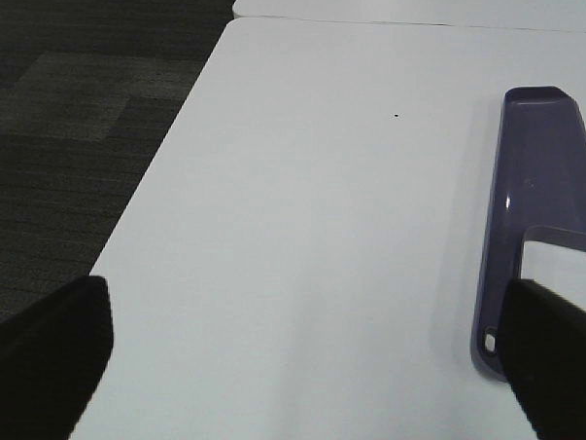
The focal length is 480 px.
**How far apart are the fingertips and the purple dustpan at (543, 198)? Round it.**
40 centimeters

